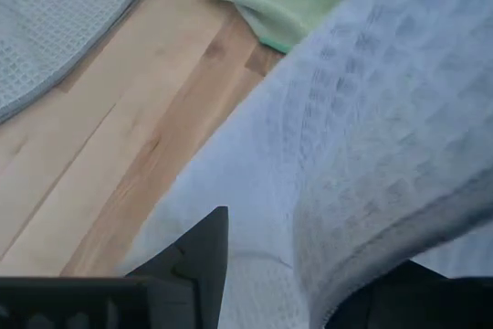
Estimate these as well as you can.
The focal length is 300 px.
the cloth seen at 16,42 up/down from approach axis (gripper frame)	up by 6.8 cm
the cloth seen at 16,42 L/R of the fingertips	left
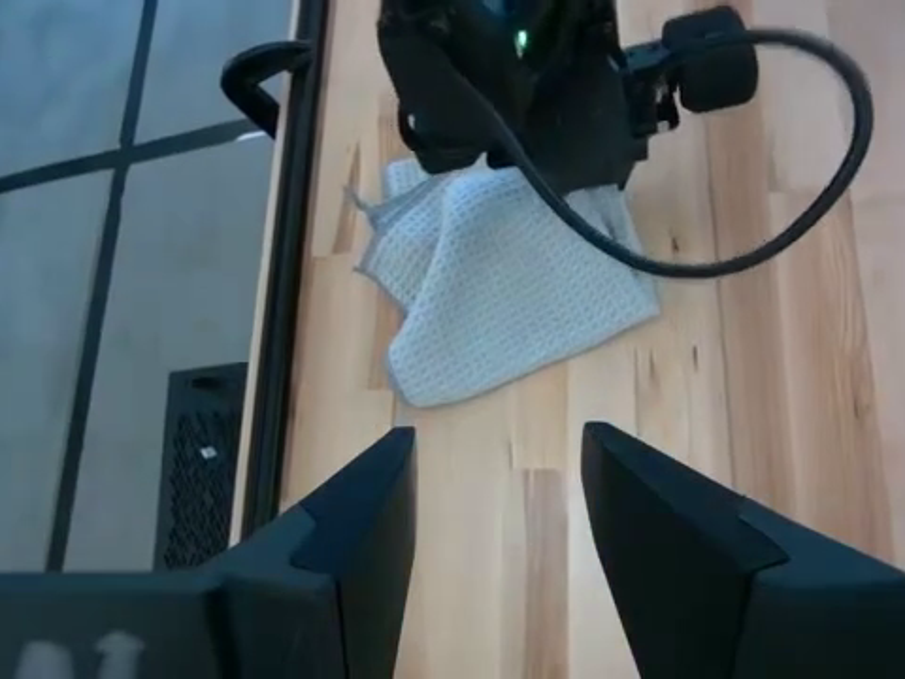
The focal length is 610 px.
the cloth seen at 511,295 L/R of the fingertips	right
